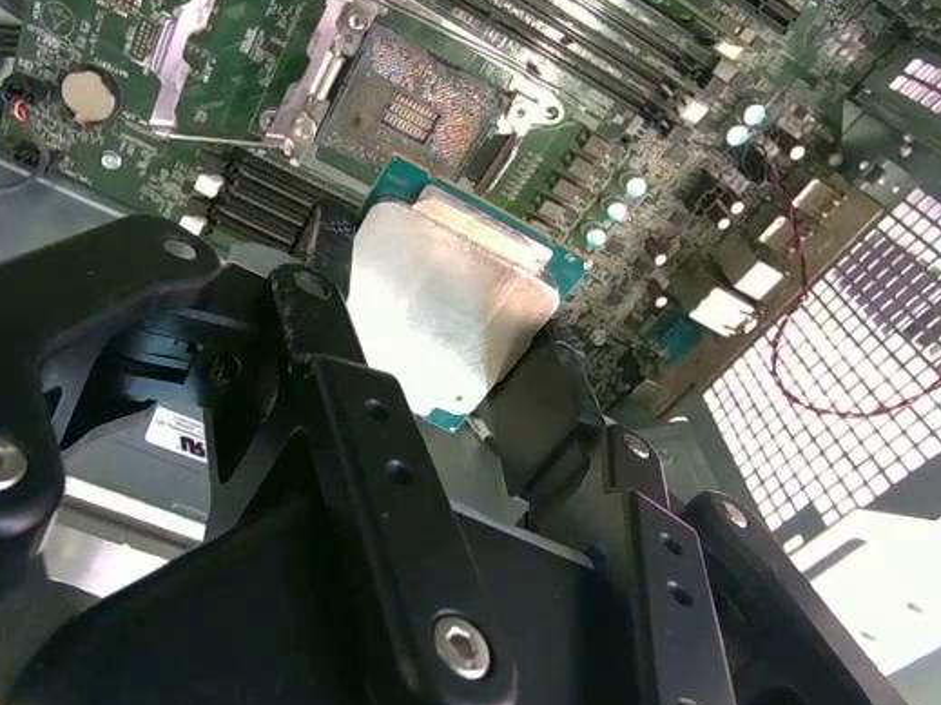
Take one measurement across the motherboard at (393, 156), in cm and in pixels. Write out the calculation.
Real size ≈ 31.1 cm
Edges: (57, 156), (843, 156)
Size in the image = 843 - 57 = 786 px
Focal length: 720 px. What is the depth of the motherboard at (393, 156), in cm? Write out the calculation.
Distance from the camera = focal length * real size / size in the image = 720 * 31.1 / 786 = 28.5 cm
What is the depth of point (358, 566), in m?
0.068
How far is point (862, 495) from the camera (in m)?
0.225
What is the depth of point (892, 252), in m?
0.251
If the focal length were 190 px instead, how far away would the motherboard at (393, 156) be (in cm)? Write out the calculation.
Distance from the camera = focal length * real size / size in the image = 190 * 31.1 / 786 = 7.5 cm
